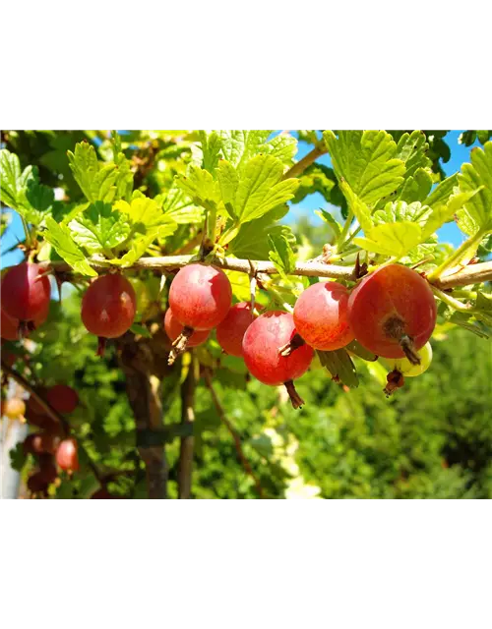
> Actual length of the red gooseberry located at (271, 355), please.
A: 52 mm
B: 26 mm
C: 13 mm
B
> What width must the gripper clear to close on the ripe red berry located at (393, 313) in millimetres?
21 mm.
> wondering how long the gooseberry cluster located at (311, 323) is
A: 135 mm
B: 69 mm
B
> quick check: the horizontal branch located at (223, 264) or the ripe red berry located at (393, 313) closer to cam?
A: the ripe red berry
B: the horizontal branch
A
